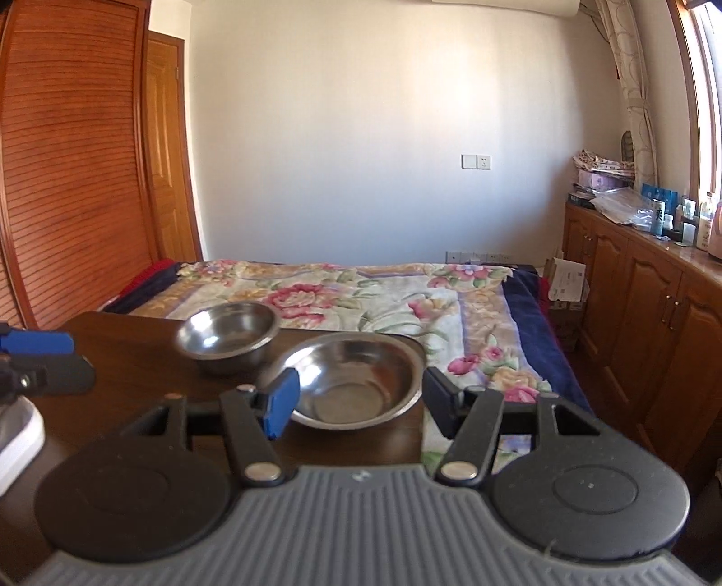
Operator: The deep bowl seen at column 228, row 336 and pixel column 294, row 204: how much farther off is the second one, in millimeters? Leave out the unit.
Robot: 1721
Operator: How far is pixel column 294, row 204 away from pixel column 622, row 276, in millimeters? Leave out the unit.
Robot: 1931
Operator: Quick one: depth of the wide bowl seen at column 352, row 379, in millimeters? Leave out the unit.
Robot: 310
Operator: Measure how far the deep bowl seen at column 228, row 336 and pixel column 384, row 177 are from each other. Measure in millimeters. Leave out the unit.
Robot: 1753
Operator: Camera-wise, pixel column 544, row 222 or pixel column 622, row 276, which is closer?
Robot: pixel column 622, row 276
